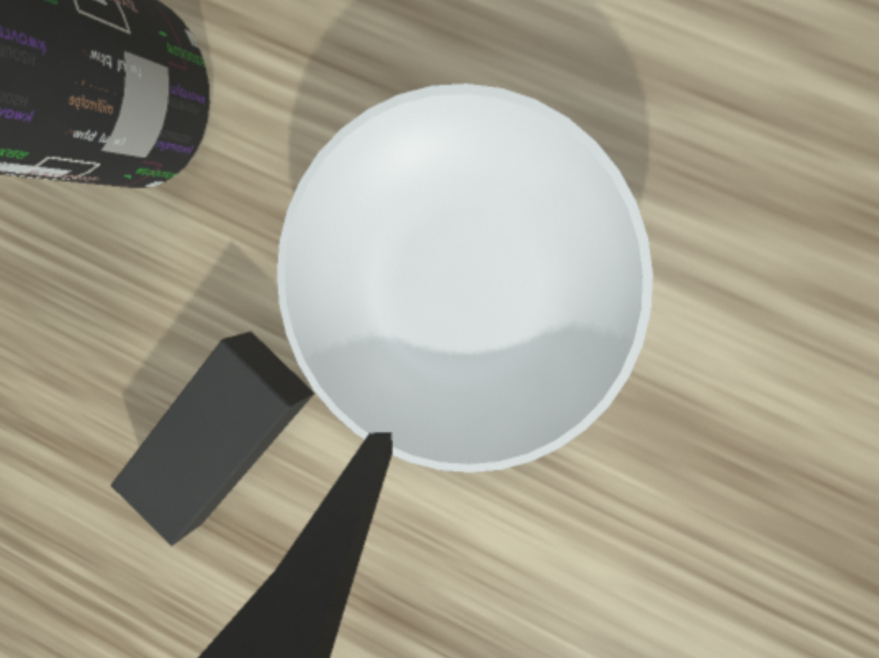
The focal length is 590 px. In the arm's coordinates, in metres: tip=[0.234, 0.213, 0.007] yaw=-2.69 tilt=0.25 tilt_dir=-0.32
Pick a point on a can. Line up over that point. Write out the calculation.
Can: at (69, 77)
Going straight down, the gripper lands at: (620, 347)
Error right in the image ~ -0.159 m
Error up in the image ~ 0.086 m
Image right, in the arm's axes = (cos(yaw), sin(yaw)) = (cos(-2.69), sin(-2.69)) = (-0.900, -0.436)
Image up, in the arm's axes = (-sin(yaw), cos(yaw)) = (0.436, -0.900)
Move = error right * image right + error up * image up = -0.159 * (-0.900, -0.436) + 0.086 * (0.436, -0.900) = (0.181, -0.008) m
New position = tip + move = (0.234, 0.213) + (0.181, -0.008) = (0.415, 0.205) m
Length of the move = sqrt(0.181**2 + (-0.008)**2) = 0.181 m
Already lined up (within 0.02 m)? 0.181 >= 0.02, so no
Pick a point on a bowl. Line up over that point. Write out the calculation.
Bowl: at (465, 277)
Going straight down, the gripper lands at: (620, 347)
Error right in the image ~ -0.057 m
Error up in the image ~ 0.023 m
Image right, in the arm's axes = (cos(yaw), sin(yaw)) = (cos(-2.69), sin(-2.69)) = (-0.900, -0.436)
Image up, in the arm's axes = (-sin(yaw), cos(yaw)) = (0.436, -0.900)
Move = error right * image right + error up * image up = -0.057 * (-0.900, -0.436) + 0.023 * (0.436, -0.900) = (0.061, 0.004) m
New position = tip + move = (0.234, 0.213) + (0.061, 0.004) = (0.295, 0.217) m
Length of the move = sqrt(0.061**2 + 0.004**2) = 0.061 m
Already lined up (within 0.02 m)? 0.061 >= 0.02, so no
